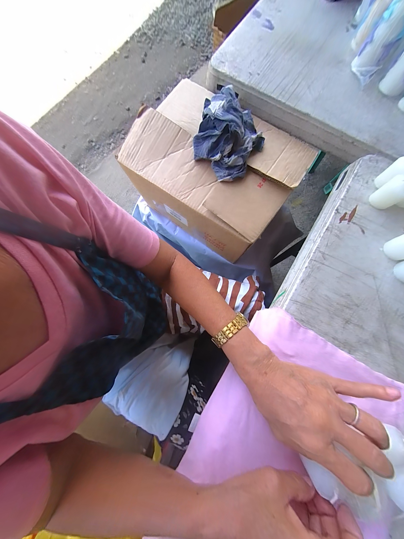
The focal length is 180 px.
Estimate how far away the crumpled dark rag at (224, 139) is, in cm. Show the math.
Endpoints: (203, 109), (246, 170)
Actual size ≈ 15.0 cm
Apparent size = √((246 - 203)² + (170 - 109)²) = 75 px
Distance from the camera = focal length × actual size / apparent size = 180 × 15.0 / 75 = 36.0 cm
